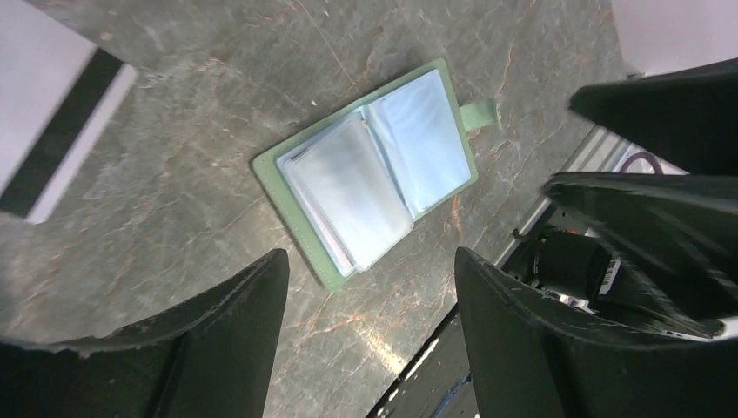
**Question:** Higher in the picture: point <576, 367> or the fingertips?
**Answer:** the fingertips

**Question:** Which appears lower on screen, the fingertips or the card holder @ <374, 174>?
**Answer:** the fingertips

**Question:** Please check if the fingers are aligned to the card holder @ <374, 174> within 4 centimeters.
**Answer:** nope

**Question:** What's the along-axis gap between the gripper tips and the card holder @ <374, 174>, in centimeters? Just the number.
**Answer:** 10.3

